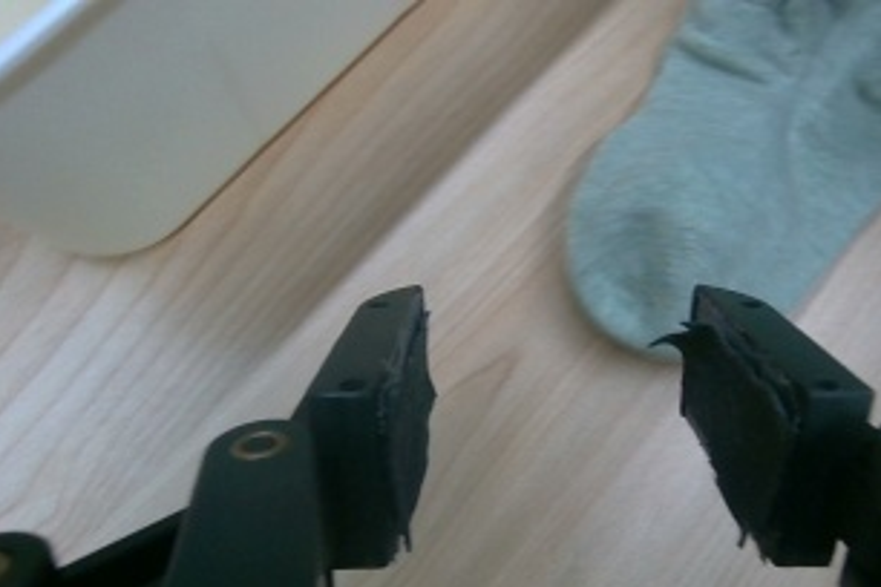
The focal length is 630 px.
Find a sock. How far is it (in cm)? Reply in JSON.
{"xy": [773, 139], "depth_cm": 16.9}
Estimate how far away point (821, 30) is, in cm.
19.3
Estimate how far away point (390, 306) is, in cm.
10.6
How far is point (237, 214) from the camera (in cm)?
17.0
